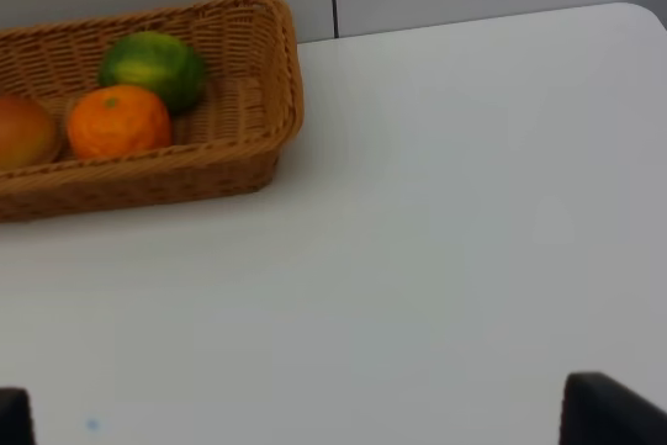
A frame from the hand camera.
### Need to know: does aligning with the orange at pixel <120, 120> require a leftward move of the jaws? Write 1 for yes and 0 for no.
1

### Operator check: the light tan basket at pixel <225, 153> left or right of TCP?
My answer: left.

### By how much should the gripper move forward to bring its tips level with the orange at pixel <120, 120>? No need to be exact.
That'd be 41 centimeters.

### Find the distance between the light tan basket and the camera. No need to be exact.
It's about 47 centimeters away.

